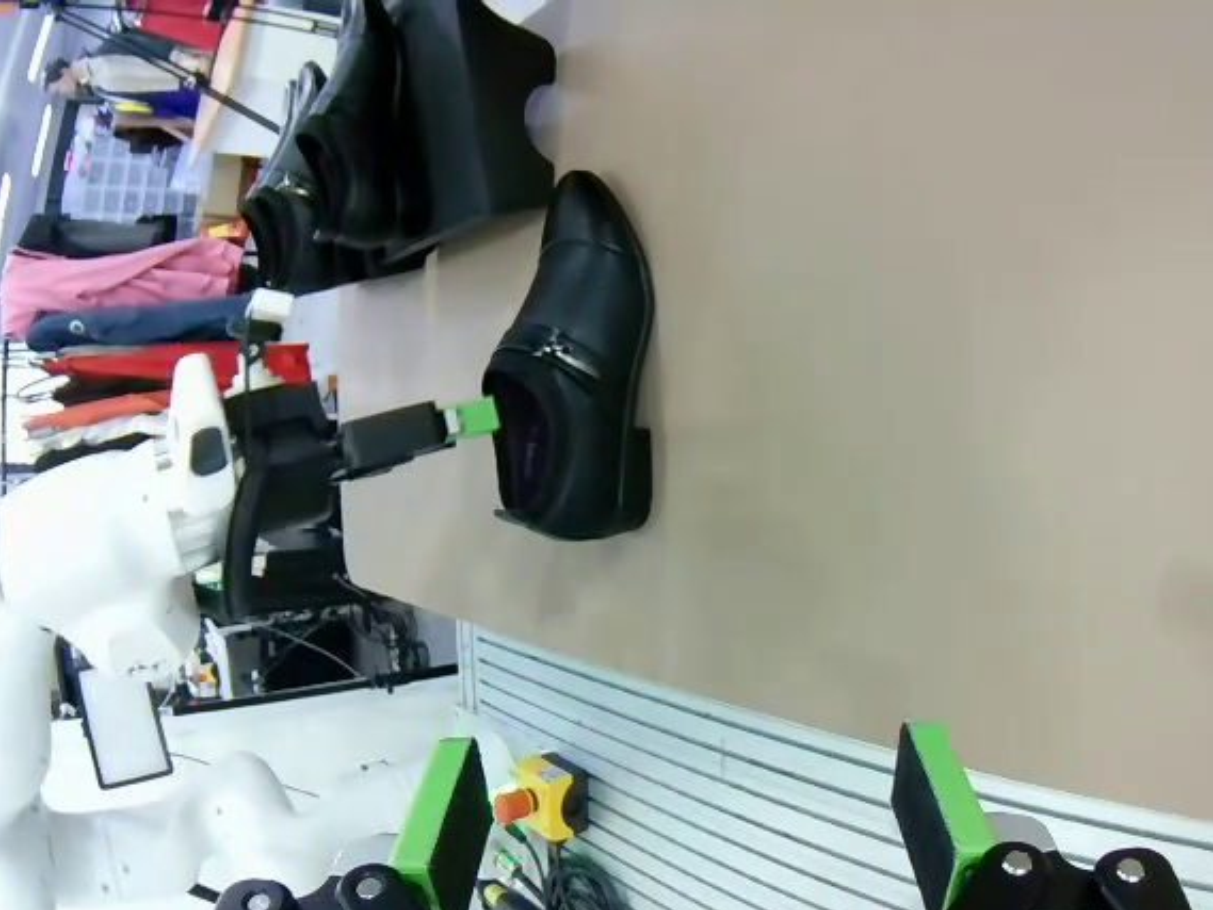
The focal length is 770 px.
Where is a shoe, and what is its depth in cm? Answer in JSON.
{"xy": [574, 352], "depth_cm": 49.5}
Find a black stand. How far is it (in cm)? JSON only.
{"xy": [476, 128], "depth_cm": 54.3}
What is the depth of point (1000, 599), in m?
0.36
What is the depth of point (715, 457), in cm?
49.3
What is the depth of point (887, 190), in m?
0.38
